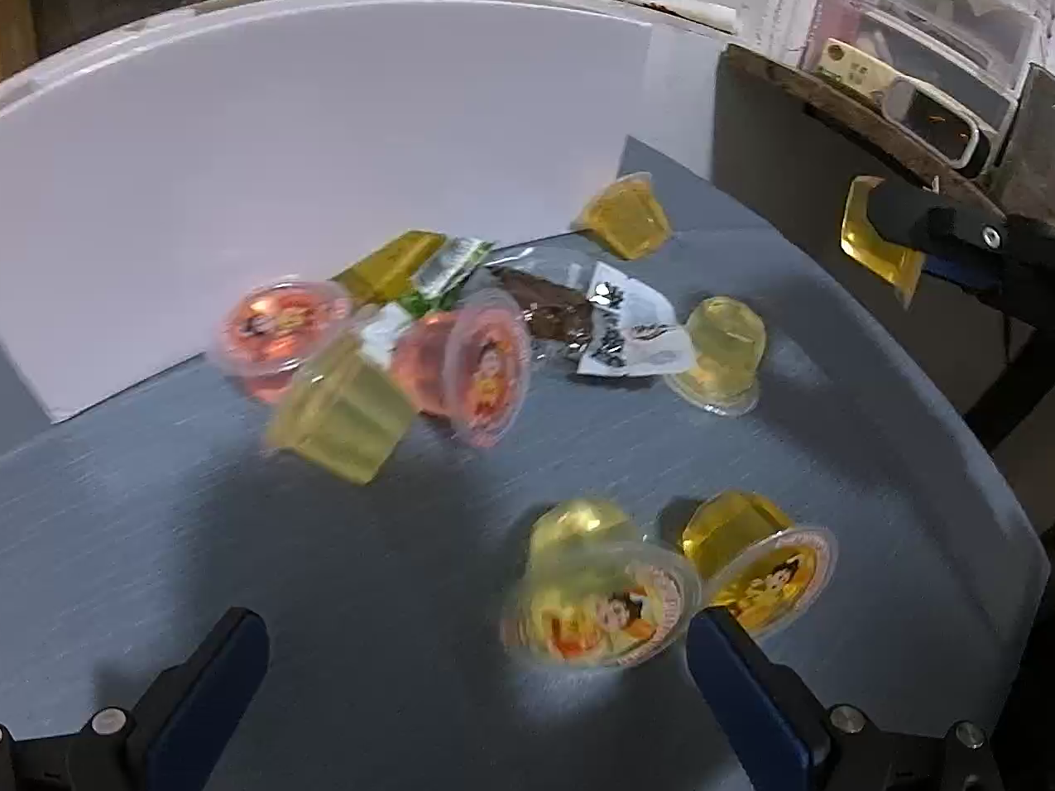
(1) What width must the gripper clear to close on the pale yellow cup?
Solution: 1.4 inches
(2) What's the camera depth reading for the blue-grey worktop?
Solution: 4.7 inches
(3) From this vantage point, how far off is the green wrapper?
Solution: 6.5 inches
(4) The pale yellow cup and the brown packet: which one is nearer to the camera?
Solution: The pale yellow cup
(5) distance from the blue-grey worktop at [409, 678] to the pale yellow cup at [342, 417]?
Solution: 2.7 inches
